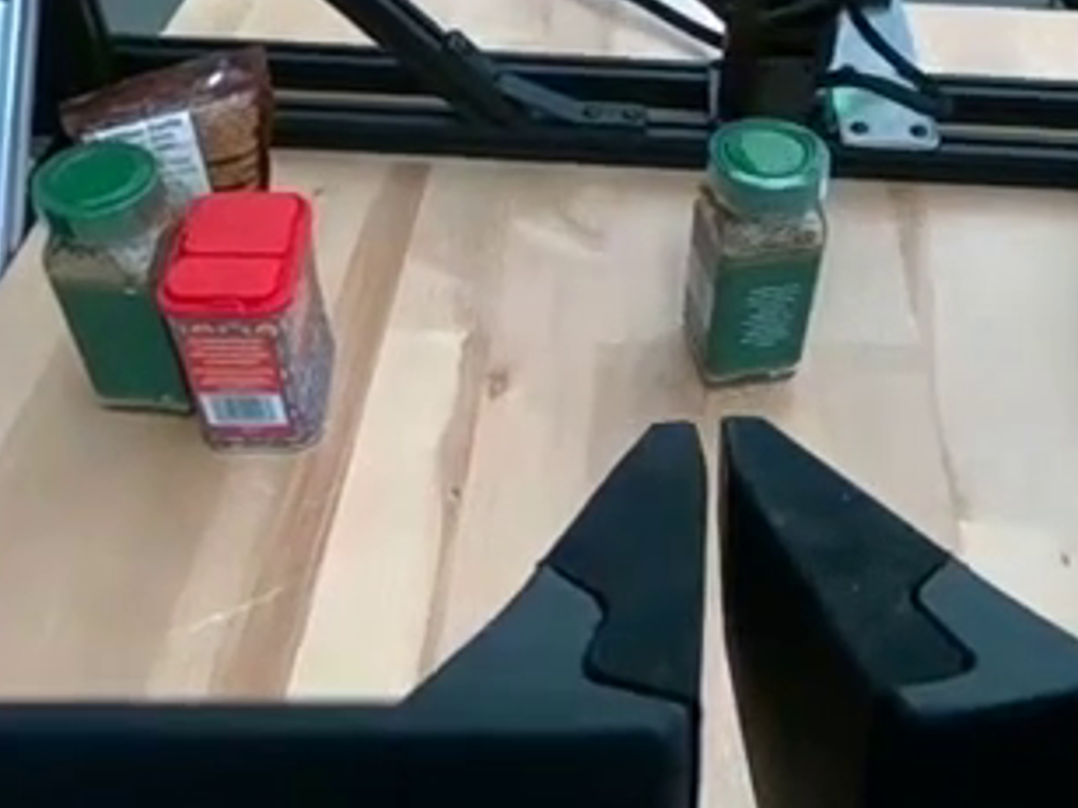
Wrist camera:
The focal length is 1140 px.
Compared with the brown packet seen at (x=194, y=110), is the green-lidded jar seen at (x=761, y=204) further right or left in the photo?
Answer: right
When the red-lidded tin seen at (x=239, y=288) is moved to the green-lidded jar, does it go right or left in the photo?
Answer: right
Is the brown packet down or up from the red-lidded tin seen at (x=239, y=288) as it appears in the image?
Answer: up
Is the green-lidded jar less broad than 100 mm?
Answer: Yes
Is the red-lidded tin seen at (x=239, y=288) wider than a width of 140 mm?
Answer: No
